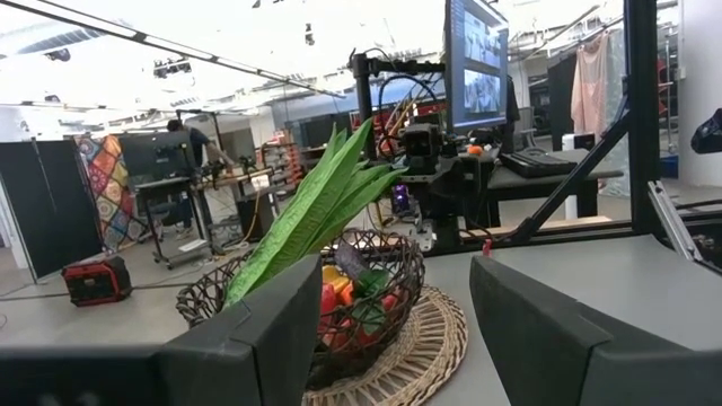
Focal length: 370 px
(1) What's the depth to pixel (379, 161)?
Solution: around 56.9 centimetres
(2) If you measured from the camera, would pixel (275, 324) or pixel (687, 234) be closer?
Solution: pixel (275, 324)
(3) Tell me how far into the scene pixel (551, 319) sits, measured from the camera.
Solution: around 6.8 centimetres
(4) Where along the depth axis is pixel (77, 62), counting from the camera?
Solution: around 410.2 centimetres
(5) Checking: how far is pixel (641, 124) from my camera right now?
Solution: around 58.3 centimetres
